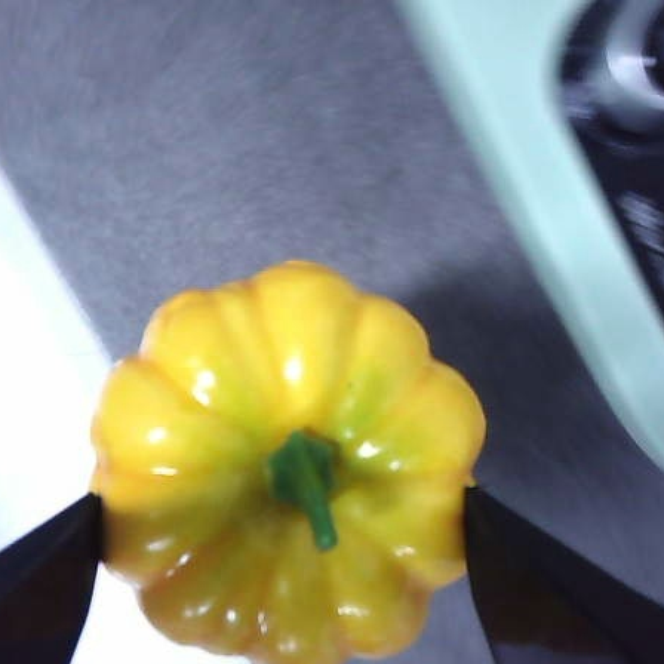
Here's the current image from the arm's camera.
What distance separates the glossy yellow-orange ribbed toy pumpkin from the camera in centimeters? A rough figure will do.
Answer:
11 centimetres
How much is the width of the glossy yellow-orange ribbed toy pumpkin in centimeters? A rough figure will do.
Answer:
7 centimetres
